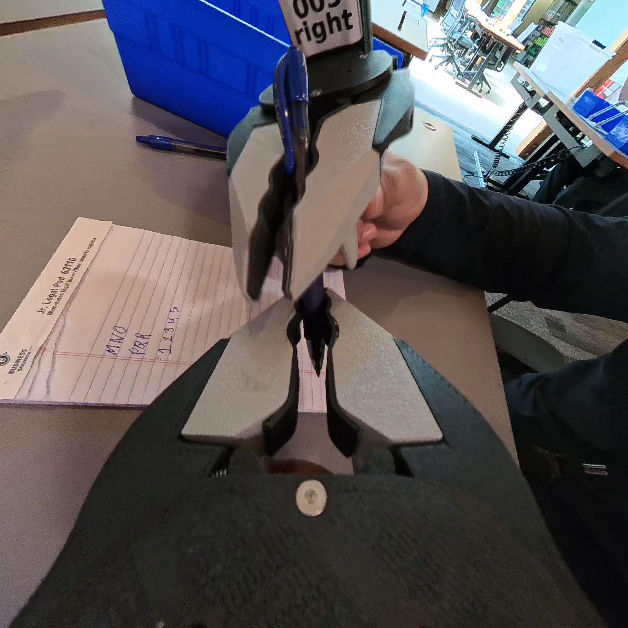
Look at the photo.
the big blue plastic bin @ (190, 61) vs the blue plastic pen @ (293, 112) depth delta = 0.152 m
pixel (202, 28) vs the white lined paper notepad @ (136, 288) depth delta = 0.051 m
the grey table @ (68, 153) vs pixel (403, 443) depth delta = 0.156 m
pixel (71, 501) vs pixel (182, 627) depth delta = 0.081 m
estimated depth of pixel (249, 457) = 0.059 m
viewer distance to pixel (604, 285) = 0.269 m
